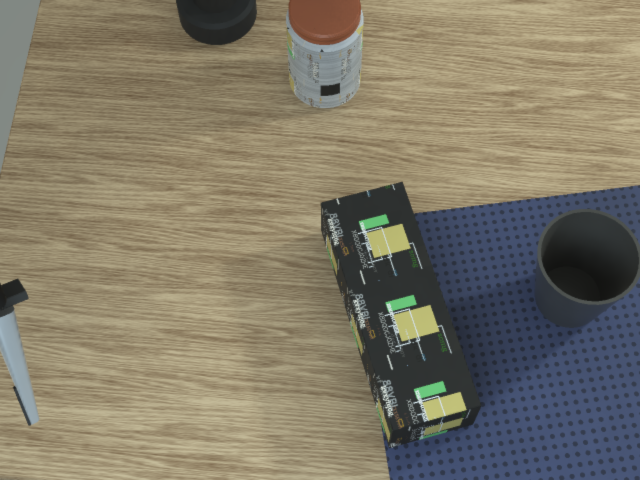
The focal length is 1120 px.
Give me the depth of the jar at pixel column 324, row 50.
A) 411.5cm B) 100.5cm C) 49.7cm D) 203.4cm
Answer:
B) 100.5cm
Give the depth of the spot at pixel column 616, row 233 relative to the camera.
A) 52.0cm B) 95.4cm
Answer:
B) 95.4cm
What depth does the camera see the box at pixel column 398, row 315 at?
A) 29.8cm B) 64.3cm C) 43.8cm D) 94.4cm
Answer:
D) 94.4cm
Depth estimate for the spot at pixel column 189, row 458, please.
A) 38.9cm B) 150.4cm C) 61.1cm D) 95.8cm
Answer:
D) 95.8cm
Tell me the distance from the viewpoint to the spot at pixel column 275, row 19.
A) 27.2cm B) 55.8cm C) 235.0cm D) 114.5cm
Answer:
D) 114.5cm
